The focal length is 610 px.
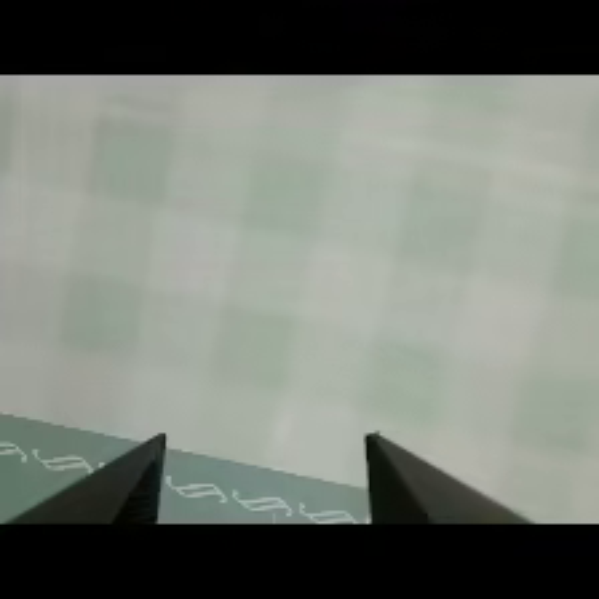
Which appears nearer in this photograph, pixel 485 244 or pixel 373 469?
pixel 373 469

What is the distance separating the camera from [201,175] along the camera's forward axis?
31.2 centimetres

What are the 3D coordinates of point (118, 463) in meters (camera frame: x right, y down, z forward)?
(-0.038, 0.035, 0.166)

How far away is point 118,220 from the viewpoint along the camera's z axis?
313 mm

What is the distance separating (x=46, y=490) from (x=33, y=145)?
0.177m

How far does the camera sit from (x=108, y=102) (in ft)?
1.020

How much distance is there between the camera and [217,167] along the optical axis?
1.025ft

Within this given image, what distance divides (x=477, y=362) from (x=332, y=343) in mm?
74

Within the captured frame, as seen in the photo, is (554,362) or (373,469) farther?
(554,362)

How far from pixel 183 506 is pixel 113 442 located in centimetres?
4.9

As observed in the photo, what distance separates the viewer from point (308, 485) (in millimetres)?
319

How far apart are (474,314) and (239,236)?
0.415ft

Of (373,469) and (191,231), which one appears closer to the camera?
(373,469)

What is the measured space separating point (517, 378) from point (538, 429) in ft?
0.093

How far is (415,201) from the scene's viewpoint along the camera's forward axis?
0.311 m

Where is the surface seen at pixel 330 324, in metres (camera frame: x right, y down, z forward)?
(0.036, -0.005, 0.316)

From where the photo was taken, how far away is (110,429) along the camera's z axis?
12.53 inches

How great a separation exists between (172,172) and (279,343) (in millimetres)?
103

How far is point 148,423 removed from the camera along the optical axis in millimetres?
318

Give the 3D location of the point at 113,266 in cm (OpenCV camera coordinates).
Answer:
(-7.5, -3.5, 31.5)

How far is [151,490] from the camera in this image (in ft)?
0.573
